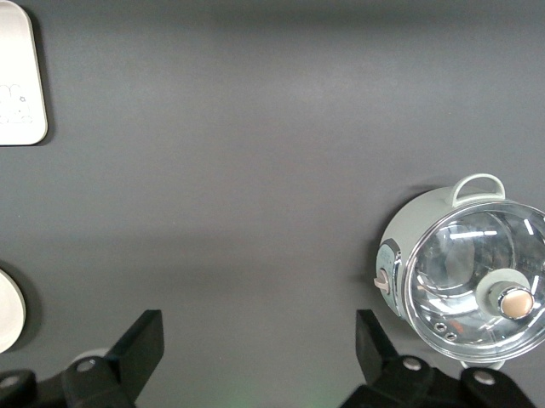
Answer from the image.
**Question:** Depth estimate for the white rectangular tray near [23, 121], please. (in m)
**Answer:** 0.548 meters

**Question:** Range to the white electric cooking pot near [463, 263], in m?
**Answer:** 0.534 meters

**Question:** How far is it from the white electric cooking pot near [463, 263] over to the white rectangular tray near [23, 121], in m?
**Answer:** 0.768 meters

